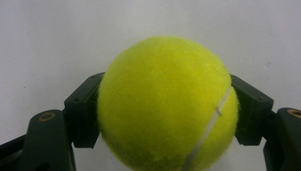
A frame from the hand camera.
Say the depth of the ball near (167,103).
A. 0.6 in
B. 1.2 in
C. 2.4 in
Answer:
C
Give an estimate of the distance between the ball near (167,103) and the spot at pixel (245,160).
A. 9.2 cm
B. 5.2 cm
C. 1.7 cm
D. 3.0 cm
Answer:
A
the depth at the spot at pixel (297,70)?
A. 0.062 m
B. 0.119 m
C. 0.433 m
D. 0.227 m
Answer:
B
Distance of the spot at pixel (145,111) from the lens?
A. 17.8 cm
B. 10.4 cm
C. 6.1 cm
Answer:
C
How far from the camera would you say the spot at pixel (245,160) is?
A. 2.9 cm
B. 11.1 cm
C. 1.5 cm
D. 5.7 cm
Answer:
B
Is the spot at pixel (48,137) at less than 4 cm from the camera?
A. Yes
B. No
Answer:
B
